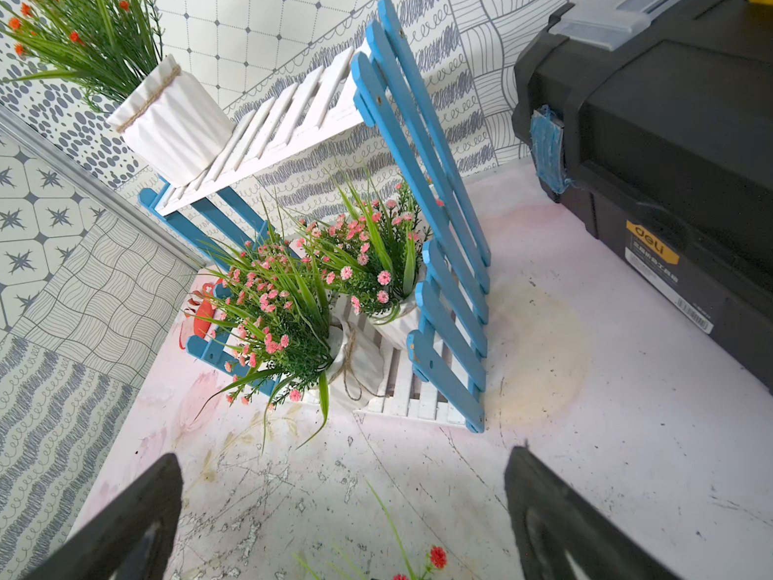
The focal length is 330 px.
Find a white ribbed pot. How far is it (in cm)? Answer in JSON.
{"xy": [171, 120], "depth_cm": 29.5}
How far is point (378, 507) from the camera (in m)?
0.34
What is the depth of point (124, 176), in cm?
74.4
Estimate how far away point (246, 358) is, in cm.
32.7
